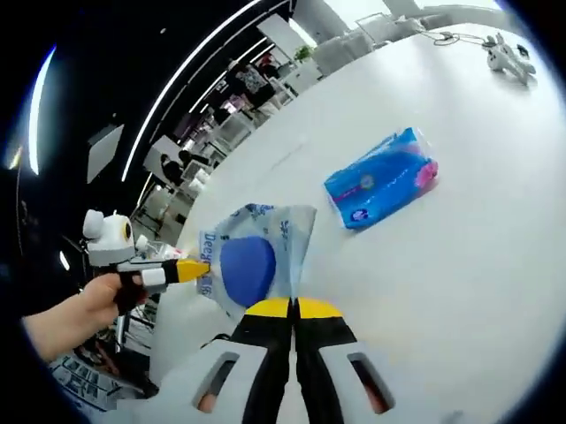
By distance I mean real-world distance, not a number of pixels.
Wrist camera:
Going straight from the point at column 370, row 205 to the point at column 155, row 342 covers 76.2 cm.
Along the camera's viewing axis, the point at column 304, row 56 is 234.3 cm out.
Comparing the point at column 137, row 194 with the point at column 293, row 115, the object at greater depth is the point at column 137, row 194.
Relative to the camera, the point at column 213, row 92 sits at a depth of 254.1 cm.
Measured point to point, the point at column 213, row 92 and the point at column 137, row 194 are 398.0 cm apart.
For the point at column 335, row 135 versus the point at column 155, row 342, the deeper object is the point at column 155, row 342.
